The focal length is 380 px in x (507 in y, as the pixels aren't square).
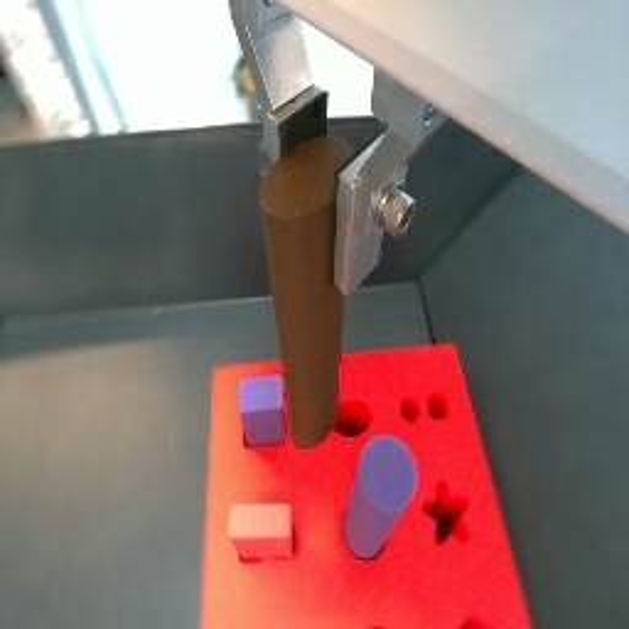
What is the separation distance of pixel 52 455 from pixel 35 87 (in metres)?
0.269

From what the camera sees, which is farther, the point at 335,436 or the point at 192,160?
the point at 192,160

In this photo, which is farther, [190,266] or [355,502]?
[190,266]

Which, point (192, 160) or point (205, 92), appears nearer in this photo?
point (192, 160)

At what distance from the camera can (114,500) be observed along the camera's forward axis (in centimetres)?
35.1

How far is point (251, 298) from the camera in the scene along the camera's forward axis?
1.482 feet

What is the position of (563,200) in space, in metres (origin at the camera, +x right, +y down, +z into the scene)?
(0.238, -0.079, 0.352)

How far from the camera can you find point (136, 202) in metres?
0.380

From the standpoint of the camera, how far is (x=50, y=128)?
0.392 m

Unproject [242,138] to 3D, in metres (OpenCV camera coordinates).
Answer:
(-0.062, -0.125, 0.362)

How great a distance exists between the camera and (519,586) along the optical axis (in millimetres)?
277

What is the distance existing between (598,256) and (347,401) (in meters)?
0.230

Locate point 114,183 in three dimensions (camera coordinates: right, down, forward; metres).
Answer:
(-0.186, -0.095, 0.367)

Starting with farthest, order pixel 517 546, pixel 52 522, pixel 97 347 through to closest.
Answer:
pixel 97 347
pixel 52 522
pixel 517 546

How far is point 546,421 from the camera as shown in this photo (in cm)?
31.8

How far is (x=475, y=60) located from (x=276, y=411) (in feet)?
0.798

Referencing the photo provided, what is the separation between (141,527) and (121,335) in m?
0.164

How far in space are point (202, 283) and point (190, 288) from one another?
0.015 meters

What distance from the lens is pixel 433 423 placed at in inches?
13.11

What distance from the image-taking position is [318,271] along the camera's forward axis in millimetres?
135

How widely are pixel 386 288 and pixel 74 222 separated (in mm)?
342

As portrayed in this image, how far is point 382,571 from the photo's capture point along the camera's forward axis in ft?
0.923

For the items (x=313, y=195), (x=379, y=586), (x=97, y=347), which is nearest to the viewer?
(x=313, y=195)
